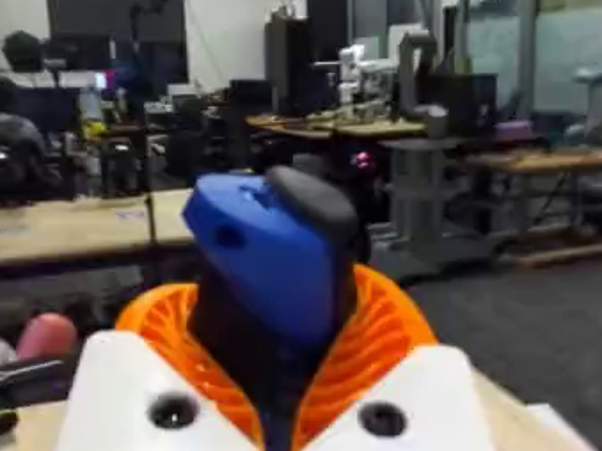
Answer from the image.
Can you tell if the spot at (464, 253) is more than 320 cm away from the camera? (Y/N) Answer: Y.
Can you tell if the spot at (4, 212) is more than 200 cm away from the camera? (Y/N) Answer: Y.
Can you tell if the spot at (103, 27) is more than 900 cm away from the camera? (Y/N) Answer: N.
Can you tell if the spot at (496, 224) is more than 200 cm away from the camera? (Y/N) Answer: Y.
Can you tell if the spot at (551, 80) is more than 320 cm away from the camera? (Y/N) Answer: Y.
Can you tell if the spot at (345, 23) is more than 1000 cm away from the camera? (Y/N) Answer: N.
